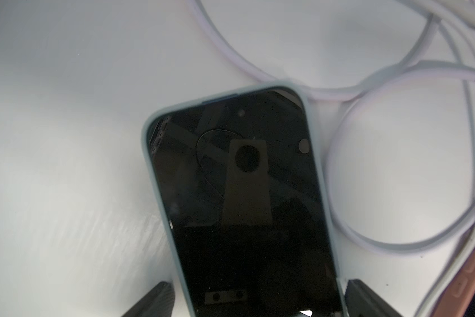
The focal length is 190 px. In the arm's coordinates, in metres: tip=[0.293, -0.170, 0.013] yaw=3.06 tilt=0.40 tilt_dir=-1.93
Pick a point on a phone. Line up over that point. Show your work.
Phone: pixel (249, 244)
Where the gripper would land: (261, 278)
Error right in the picture ≈ -0.005 m
Error up in the picture ≈ 0.018 m
Picture right, in the arm's axes = (cos(yaw), sin(yaw)) = (cos(3.06), sin(3.06)) = (-0.997, 0.082)
Picture up, in the arm's axes = (-sin(yaw), cos(yaw)) = (-0.082, -0.997)
Move = error right × picture right + error up × picture up = -0.005 × (-0.997, 0.082) + 0.018 × (-0.082, -0.997) = (0.004, -0.018) m
Goal = tip + move = (0.293, -0.170) + (0.004, -0.018) = (0.297, -0.188) m
Length of the move = √(0.004² + (-0.018)²) = 0.018 m
Lined up before the move (within 0.02 m)? 0.018 < 0.02, so yes
